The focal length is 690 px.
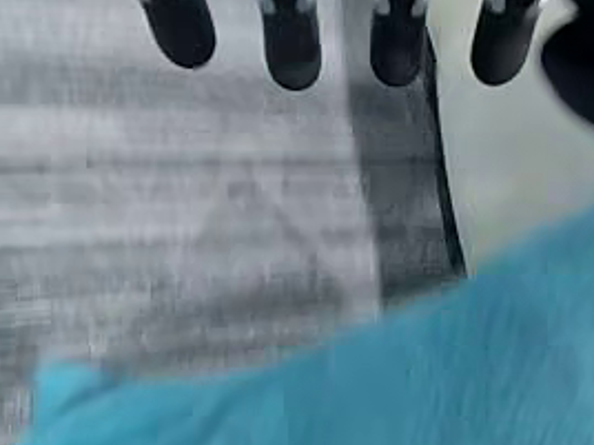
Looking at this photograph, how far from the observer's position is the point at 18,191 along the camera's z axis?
0.503 m

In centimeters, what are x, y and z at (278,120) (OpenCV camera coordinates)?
(-1.4, -8.2, 57.7)

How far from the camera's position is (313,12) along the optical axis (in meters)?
0.177

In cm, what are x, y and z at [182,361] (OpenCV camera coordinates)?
(-8.2, 10.2, 50.5)

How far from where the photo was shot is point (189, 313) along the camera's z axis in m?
0.516

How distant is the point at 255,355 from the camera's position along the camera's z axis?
523mm

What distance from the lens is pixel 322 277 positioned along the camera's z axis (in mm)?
558

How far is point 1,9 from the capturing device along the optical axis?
530 mm

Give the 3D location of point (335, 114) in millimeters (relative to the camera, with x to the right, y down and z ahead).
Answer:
(34, -92, 599)

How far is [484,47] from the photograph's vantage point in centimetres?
16.8

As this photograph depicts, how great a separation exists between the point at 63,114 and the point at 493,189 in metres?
0.334

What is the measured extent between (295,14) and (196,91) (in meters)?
0.396

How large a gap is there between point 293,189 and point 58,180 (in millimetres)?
175

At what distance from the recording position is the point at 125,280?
508 mm

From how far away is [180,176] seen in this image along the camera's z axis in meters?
0.539
